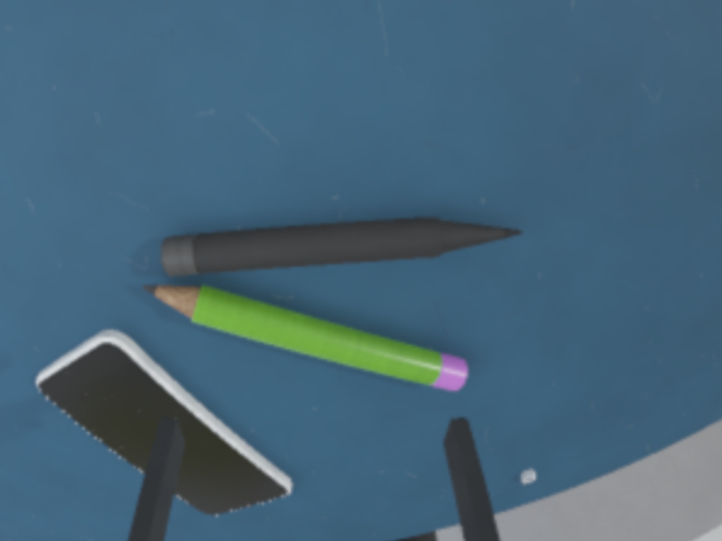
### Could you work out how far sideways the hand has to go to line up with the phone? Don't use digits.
ninety-six millimetres to the left

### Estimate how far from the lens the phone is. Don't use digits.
two hundred twenty-five millimetres

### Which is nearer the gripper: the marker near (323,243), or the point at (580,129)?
the marker near (323,243)

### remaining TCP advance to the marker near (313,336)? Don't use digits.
seventy-five millimetres

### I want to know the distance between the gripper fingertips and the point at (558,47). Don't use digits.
one hundred fifty-three millimetres

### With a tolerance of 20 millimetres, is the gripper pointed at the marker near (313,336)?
no

